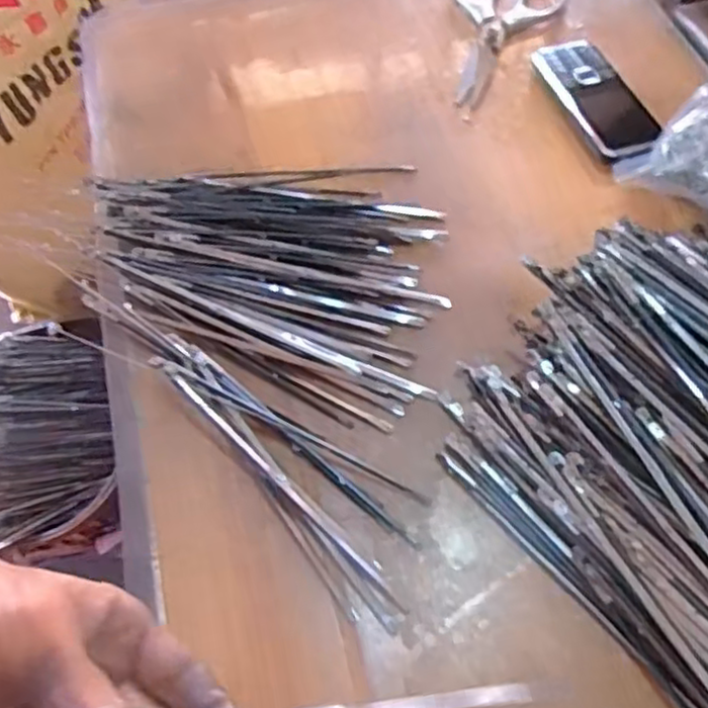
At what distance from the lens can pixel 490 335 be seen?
0.439 metres

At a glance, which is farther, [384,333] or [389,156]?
[389,156]

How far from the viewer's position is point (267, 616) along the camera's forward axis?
0.356m

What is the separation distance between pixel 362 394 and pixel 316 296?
0.240 feet

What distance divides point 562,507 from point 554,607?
0.048 meters

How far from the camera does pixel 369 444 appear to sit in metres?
0.404

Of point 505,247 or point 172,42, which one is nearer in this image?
point 505,247

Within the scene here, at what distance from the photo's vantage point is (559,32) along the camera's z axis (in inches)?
23.64

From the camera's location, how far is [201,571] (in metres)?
0.370

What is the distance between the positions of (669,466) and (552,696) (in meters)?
0.122

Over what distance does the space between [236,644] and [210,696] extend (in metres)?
0.076

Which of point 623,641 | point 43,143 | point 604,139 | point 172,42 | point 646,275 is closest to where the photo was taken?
point 623,641

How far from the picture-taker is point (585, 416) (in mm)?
373

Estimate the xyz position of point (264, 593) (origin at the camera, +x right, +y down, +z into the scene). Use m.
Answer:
(-0.045, 0.120, 0.363)

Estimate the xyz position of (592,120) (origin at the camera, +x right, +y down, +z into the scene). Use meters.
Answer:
(0.174, -0.170, 0.521)

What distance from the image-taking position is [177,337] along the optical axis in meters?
0.432

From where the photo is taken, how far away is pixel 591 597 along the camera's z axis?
345 mm

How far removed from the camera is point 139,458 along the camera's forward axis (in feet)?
1.307

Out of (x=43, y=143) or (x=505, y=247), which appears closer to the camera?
(x=505, y=247)

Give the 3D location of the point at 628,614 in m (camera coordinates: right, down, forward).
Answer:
(0.129, 0.122, 0.338)

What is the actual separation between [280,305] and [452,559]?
0.182 meters

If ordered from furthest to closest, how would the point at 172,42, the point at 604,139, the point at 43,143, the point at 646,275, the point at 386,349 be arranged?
the point at 43,143
the point at 172,42
the point at 604,139
the point at 386,349
the point at 646,275

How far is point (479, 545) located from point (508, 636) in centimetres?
4.5
